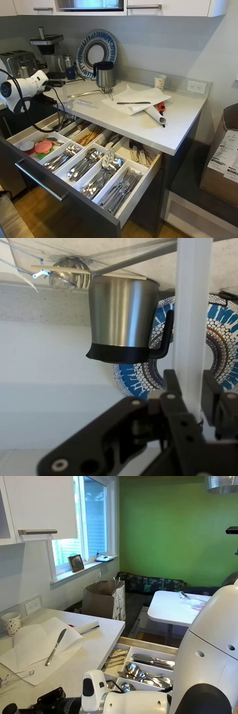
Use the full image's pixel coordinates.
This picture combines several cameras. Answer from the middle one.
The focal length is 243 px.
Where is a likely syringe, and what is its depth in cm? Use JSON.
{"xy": [192, 321], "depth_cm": 15.9}
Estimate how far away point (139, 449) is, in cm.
12.2
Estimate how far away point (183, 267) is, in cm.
15.5
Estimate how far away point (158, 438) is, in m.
0.125
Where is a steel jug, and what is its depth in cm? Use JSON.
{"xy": [119, 314], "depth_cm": 47.7}
